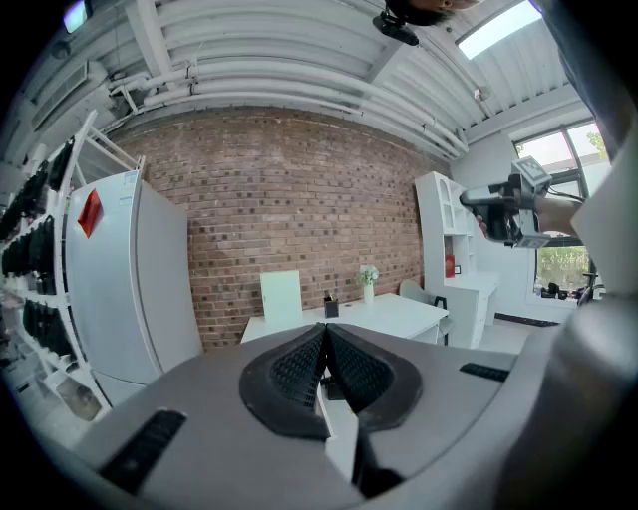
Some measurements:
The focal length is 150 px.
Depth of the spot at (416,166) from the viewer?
About 155.6 centimeters
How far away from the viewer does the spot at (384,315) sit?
About 87.5 centimeters
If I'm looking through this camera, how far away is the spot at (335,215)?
About 116.8 centimeters
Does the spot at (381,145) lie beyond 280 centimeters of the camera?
No
